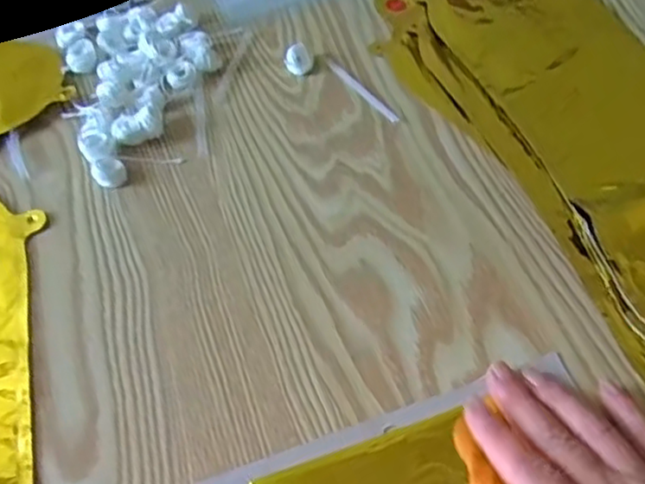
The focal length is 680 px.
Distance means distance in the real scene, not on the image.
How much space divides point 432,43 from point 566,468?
1.093 ft

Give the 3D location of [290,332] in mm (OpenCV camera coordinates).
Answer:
(-17, 49, 365)

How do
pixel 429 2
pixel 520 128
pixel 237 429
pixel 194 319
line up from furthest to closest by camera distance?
pixel 429 2 > pixel 520 128 > pixel 194 319 > pixel 237 429

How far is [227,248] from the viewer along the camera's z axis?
400 mm

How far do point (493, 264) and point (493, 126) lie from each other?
114 millimetres

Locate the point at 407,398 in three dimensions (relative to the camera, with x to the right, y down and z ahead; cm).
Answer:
(4.3, 7.8, 34.1)

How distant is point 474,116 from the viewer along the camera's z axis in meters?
0.47

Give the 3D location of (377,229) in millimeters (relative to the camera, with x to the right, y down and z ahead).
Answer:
(33, -7, 406)

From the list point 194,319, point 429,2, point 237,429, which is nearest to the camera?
point 237,429

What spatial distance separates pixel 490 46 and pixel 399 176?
148 millimetres

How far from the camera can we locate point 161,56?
19.33 inches

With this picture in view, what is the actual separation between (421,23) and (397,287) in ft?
0.81

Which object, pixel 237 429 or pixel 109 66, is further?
pixel 109 66

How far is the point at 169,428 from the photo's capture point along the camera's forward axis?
0.34 metres

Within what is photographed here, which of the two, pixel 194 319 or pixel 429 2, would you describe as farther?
pixel 429 2

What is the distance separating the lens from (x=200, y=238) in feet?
1.33

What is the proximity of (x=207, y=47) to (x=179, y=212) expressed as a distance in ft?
0.48

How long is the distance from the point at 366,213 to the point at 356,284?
51mm

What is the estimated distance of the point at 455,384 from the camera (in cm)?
34.4

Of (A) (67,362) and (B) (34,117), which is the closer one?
(A) (67,362)

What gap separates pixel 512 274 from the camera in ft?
1.26

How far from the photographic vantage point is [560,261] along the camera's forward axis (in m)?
0.39

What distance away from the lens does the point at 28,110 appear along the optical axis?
46.6cm
